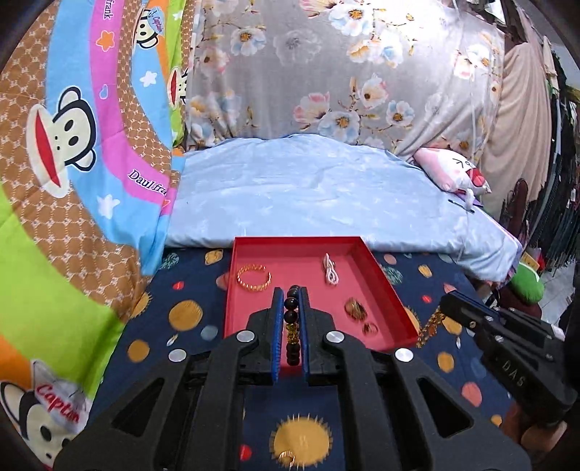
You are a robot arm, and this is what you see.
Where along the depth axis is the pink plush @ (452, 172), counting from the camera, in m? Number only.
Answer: 0.836
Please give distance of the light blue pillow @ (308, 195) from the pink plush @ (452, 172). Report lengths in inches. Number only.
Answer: 31.5
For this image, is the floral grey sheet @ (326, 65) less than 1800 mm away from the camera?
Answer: yes
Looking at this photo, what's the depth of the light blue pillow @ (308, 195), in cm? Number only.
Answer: 59.5
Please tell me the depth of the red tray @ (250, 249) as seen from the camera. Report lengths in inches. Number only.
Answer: 15.9
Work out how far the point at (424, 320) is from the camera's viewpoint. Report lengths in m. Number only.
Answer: 0.312
